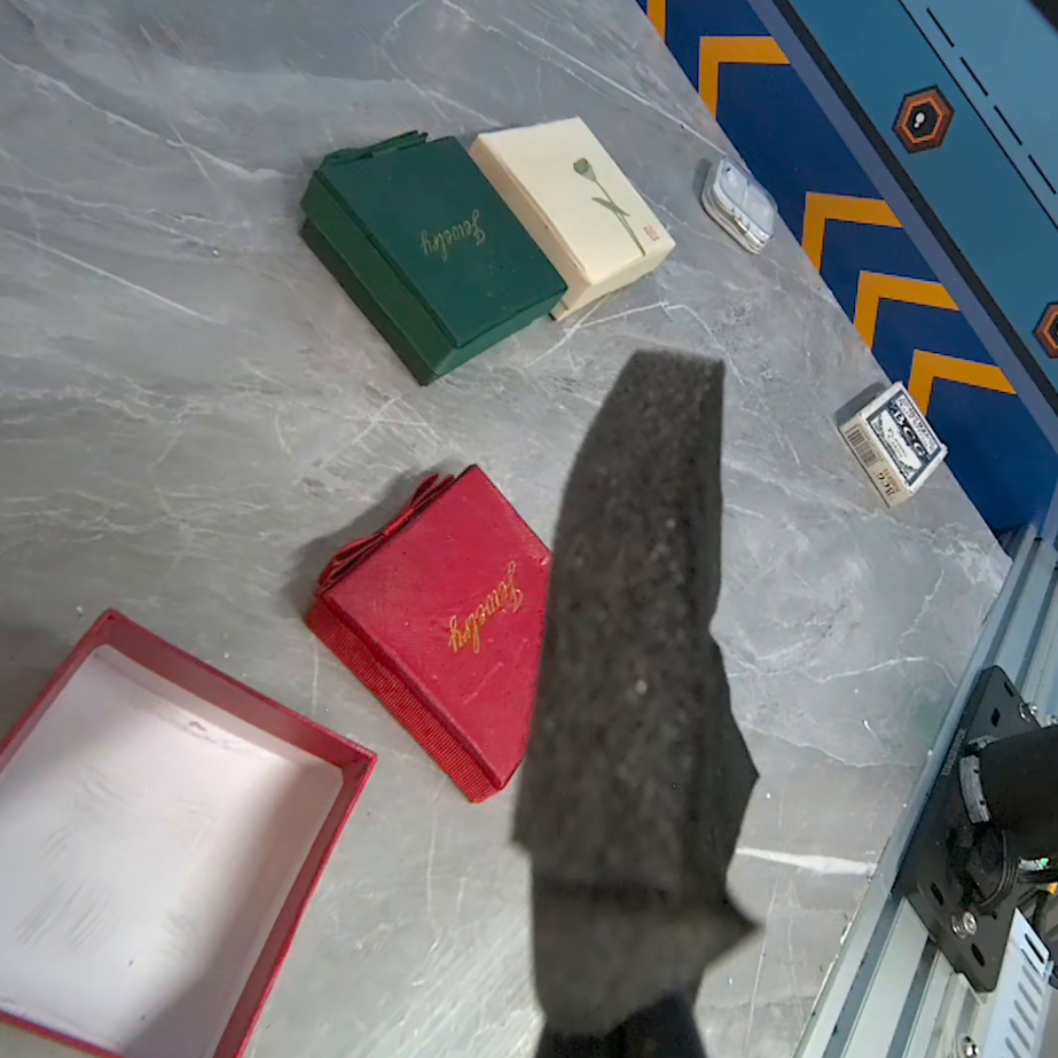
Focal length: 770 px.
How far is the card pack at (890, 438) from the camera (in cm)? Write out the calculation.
Actual size ≈ 7.5 cm
Endpoints: (859, 393), (922, 485)
Apparent size = √((922 − 859)² + (485 − 393)²) = 112 px
Depth = focal length × actual size ÷ apparent size = 770 × 7.5 ÷ 112 = 51.6 cm
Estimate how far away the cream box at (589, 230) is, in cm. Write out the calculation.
Actual size ≈ 9.4 cm
Endpoints: (535, 125), (619, 289)
Apparent size = √((619 − 535)² + (289 − 125)²) = 184 px
Depth = focal length × actual size ÷ apparent size = 770 × 9.4 ÷ 184 = 39.3 cm
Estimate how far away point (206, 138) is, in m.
0.321
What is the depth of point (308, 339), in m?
0.311
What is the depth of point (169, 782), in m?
0.220
